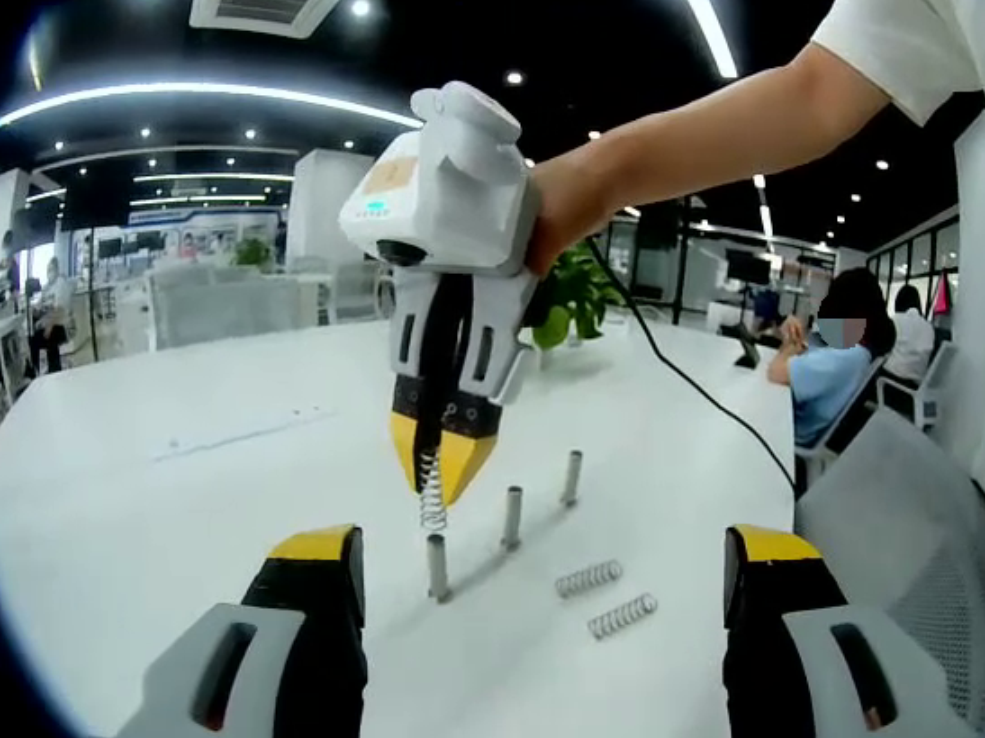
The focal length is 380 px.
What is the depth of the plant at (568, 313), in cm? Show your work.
Physical size: about 19.4 cm
Opposite edges: (551, 347), (596, 263)
Size in pixels = sqrt((596 - 551)^2 + (347 - 263)^2) = 95 px
Distance = focal length * physical size / size in pixels = 380 * 19.4 / 95 = 77.6 cm
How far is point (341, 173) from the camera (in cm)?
466.3
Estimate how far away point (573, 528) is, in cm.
32.9
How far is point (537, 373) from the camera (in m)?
0.79
